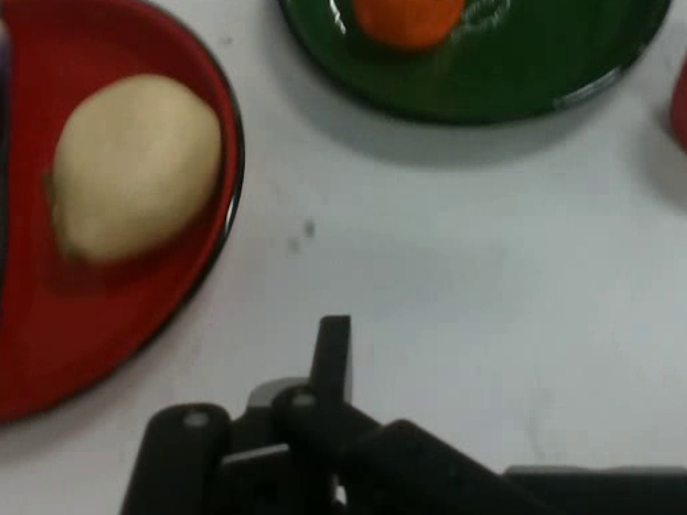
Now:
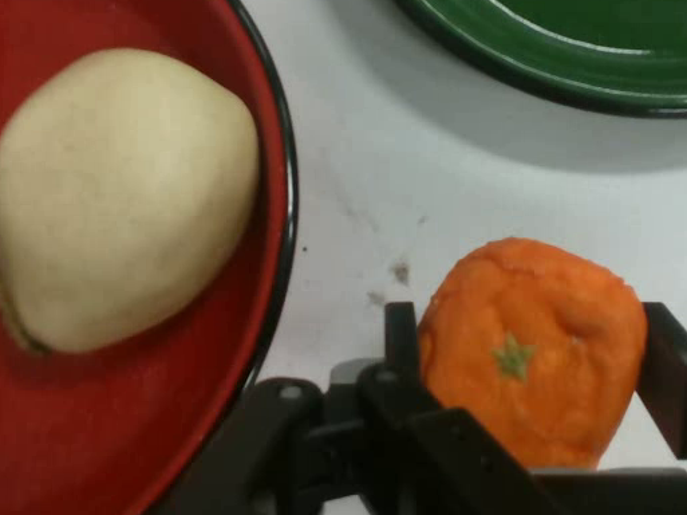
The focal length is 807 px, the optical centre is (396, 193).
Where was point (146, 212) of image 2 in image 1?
[151, 162]
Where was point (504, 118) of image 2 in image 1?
[380, 137]
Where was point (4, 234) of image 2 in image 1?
[65, 175]
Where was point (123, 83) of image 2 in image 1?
[142, 92]
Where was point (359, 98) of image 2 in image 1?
[289, 125]
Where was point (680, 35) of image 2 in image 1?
[489, 88]
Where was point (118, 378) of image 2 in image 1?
[121, 292]
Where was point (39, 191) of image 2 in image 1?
[88, 149]
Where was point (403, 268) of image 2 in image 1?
[312, 225]
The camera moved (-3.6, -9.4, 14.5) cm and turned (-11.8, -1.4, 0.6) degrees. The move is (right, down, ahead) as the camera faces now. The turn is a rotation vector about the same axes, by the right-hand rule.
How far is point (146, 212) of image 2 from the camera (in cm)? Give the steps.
In image 1: (151, 162)
Lens distortion: small
Without the rotation = (151, 162) rotated by (11.8, 1.4, -0.6) degrees = (164, -5)
Parallax in y = -5 - 212 = -217 px
Pixels from centre = -5 - 193 = -198 px
Depth = (focal length * move down - pixels from centre * move ahead) / parallax = (807 * (-9.4) - (-198) * 14.5) / (-217) = (-7585.8 - (-2871)) / (-217) = -4714.8 / (-217) = 21.7 cm
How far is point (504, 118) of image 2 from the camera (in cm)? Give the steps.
In image 1: (380, 137)
Lens distortion: small
Without the rotation = (380, 137) rotated by (11.8, 1.4, -0.6) degrees = (398, -35)
Parallax in y = -35 - 118 = -153 px
Pixels from centre = -35 - 193 = -228 px
Depth = (focal length * move down - pixels from centre * move ahead) / parallax = (807 * (-9.4) - (-228) * 14.5) / (-153) = (-7585.8 - (-3306)) / (-153) = -4279.8 / (-153) = 28.0 cm
